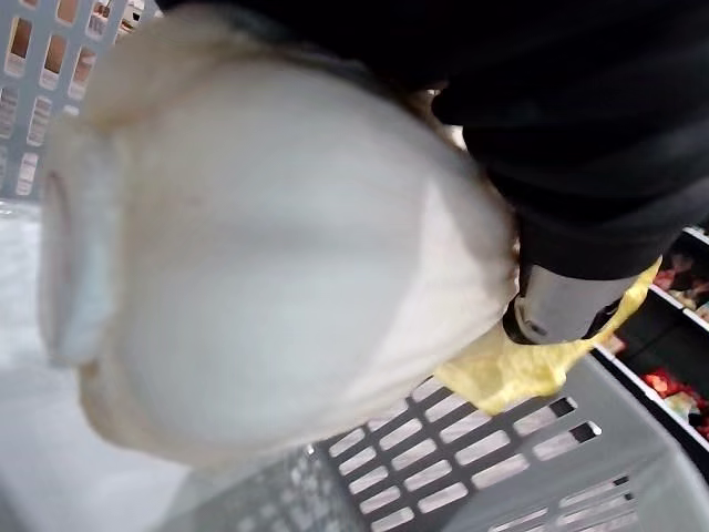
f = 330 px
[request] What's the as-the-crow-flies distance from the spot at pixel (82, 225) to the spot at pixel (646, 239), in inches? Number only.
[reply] 4.3
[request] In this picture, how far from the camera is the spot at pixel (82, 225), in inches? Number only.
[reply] 2.6
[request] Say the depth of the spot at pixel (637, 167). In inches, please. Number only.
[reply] 2.1
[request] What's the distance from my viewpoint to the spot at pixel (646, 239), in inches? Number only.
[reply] 2.5
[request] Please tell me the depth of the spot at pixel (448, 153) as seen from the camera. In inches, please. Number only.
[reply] 2.8
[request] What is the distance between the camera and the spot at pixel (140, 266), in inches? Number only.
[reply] 2.7
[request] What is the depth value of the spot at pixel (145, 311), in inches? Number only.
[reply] 2.9
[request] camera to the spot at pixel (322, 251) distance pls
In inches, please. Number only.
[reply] 2.7
